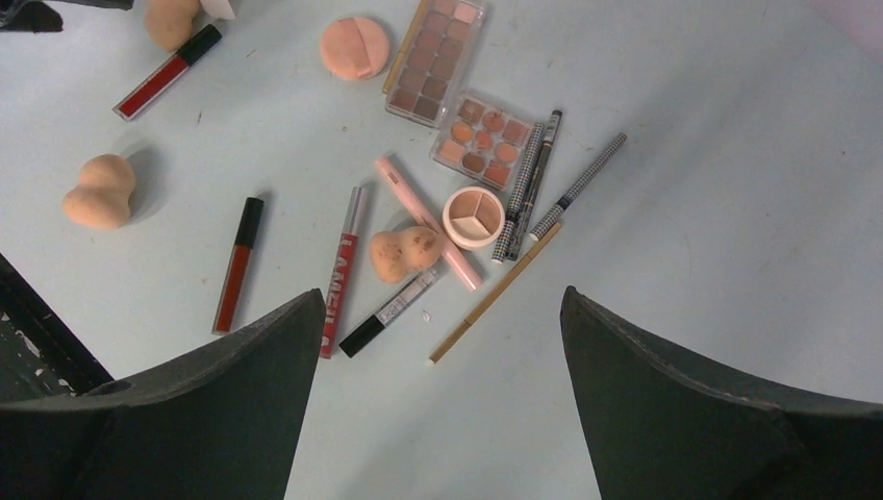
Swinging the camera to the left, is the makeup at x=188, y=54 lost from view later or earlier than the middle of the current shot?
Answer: Later
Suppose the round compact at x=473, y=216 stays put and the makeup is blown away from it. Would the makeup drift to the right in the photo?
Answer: No
